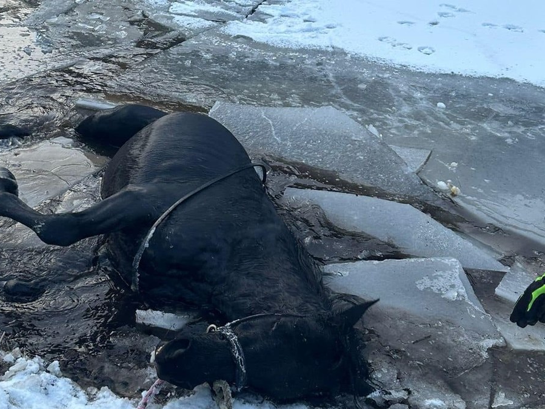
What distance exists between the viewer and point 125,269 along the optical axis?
313cm

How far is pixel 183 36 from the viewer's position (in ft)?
21.7

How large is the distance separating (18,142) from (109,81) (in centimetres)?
126

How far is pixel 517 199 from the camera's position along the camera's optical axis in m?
4.26

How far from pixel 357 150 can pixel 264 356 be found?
7.86 feet

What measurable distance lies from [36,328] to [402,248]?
1975mm

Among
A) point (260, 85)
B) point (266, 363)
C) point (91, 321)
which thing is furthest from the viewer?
point (260, 85)

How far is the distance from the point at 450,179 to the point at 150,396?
271 cm

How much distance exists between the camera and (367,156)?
4.50m

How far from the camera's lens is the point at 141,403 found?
7.95ft

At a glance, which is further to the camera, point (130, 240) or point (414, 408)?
point (130, 240)

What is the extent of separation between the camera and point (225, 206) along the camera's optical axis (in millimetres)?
3204

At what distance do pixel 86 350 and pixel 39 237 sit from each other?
0.68 meters

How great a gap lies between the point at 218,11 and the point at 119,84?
7.85 ft

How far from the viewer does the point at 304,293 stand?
2.87 metres

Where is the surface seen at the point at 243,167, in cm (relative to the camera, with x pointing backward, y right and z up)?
(-346, -15, 19)

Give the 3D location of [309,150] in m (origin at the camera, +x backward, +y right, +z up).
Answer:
(-4.57, 0.26, 0.37)

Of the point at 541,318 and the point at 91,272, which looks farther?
the point at 91,272

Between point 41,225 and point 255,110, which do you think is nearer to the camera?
point 41,225

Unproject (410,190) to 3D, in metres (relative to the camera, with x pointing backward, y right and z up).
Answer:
(-4.27, 0.89, 0.09)

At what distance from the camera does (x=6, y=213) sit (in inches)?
122

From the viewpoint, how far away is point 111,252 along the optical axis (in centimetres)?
326

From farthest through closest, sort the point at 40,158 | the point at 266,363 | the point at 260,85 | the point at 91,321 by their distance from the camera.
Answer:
1. the point at 260,85
2. the point at 40,158
3. the point at 91,321
4. the point at 266,363
